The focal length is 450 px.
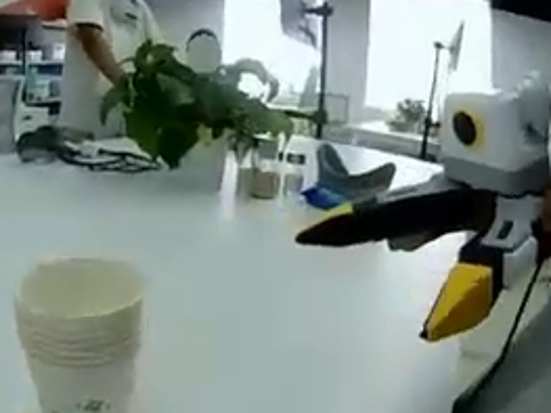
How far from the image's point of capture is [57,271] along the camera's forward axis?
23.7 cm

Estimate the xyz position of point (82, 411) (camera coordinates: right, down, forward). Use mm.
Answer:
(-105, 117, 214)

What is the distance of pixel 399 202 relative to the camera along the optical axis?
31.9cm

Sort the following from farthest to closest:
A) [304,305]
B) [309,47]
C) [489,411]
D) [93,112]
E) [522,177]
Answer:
[309,47] > [93,112] > [304,305] > [489,411] > [522,177]

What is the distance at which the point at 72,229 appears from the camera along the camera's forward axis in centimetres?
61.1

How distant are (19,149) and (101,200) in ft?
1.456

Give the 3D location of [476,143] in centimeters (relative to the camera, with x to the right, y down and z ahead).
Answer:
(13.9, -4.4, 27.9)

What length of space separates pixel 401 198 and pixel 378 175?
56.4cm

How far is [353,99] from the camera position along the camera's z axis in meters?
5.703

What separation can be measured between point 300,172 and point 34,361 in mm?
826

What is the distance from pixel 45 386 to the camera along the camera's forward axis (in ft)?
0.678

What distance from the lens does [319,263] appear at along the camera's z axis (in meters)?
0.618

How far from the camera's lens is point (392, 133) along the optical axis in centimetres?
372.4

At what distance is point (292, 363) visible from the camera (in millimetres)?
378

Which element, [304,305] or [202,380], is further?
[304,305]

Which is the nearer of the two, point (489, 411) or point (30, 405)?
point (30, 405)

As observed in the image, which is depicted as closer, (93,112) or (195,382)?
(195,382)

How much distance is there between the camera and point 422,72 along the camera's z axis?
17.375 feet

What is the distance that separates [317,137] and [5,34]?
3.186 m

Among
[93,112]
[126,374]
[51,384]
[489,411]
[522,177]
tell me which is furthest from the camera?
[93,112]

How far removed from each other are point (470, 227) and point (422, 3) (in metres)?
5.866

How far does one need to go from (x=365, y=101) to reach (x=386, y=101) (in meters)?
0.287

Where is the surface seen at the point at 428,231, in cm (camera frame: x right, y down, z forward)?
(11.5, 1.6, 31.7)
